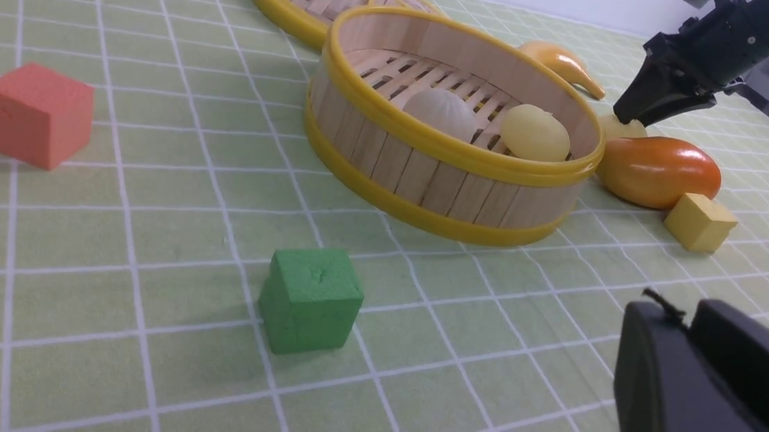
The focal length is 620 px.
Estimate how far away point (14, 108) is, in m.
0.298
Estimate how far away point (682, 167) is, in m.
0.517
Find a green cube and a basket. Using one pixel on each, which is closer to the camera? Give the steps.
Green cube: pixel (311, 292), depth ~ 27.2 cm
Basket: pixel (486, 198), depth ~ 38.5 cm
Comparison: 27.2 < 38.5
Closer to the camera: green cube
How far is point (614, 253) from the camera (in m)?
0.464
